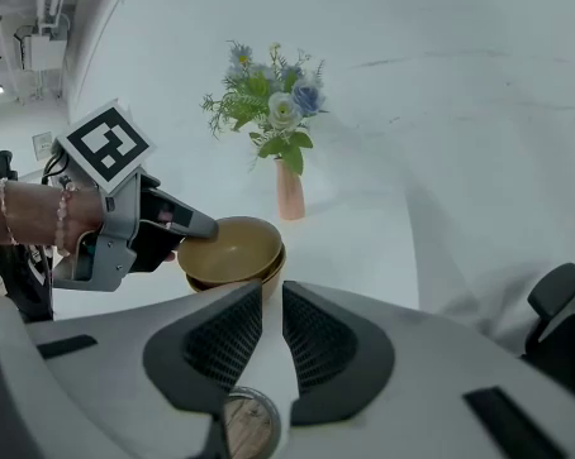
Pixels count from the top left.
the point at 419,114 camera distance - 32 centimeters.
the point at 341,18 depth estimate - 27 centimeters.
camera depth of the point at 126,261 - 14 centimeters.
